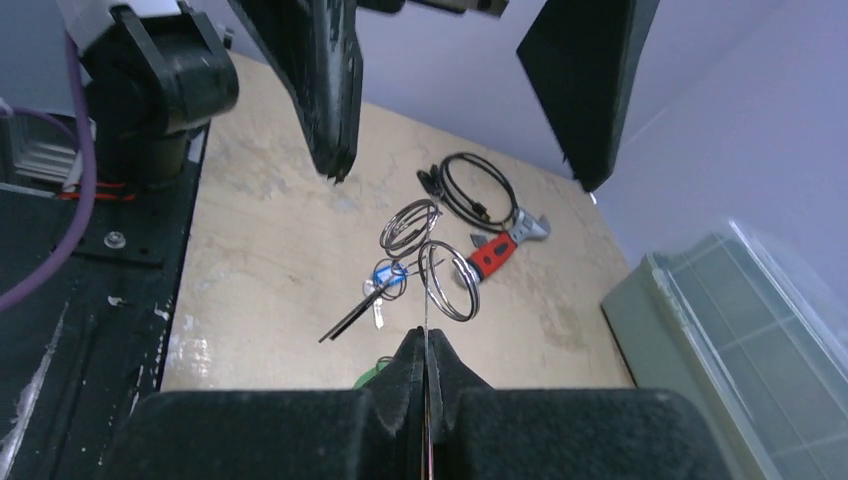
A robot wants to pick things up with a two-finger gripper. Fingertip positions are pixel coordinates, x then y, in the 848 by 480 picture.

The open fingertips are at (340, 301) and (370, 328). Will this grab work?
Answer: Yes

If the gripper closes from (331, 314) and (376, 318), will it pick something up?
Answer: No

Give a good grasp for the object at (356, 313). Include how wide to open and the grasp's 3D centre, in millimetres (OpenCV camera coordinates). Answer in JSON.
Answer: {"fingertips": [[344, 304], [366, 325]], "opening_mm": 29, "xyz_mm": [-72, 65, 410]}

